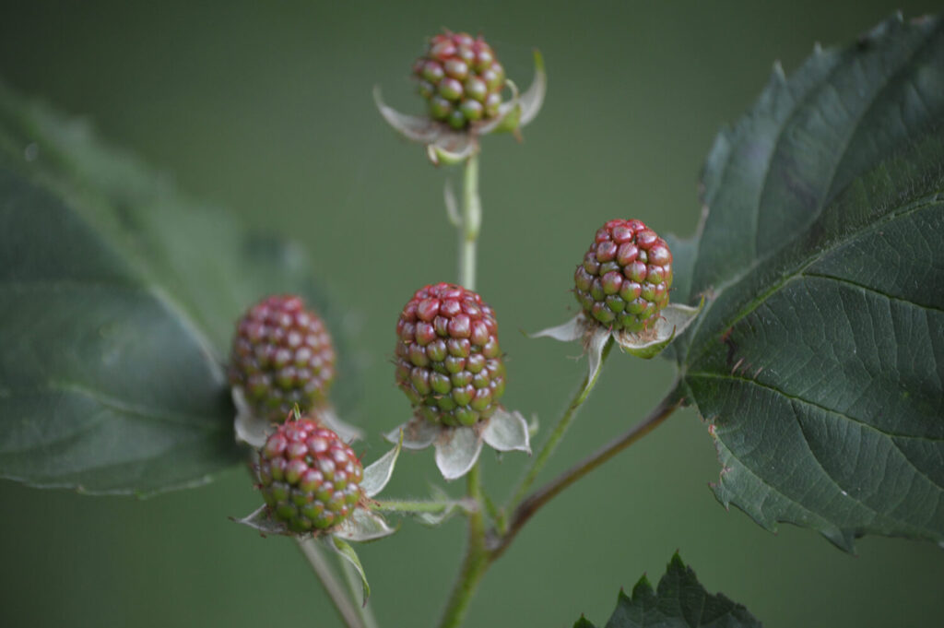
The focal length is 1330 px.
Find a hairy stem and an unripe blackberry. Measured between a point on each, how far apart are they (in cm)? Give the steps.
Hairy stem: pixel (584, 468), depth ≈ 16.0 cm
Unripe blackberry: pixel (450, 355), depth ≈ 15.4 cm
Offset across the image ≈ 2.1 cm
Depth offset = 16.0 - 15.4 = 0.6 cm
Total distance = √(offset across the image² + depth offset²) = √(2.1² + 0.6²) = 2.2 cm
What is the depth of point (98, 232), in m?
0.210
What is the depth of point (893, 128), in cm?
16.7
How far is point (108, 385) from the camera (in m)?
0.193
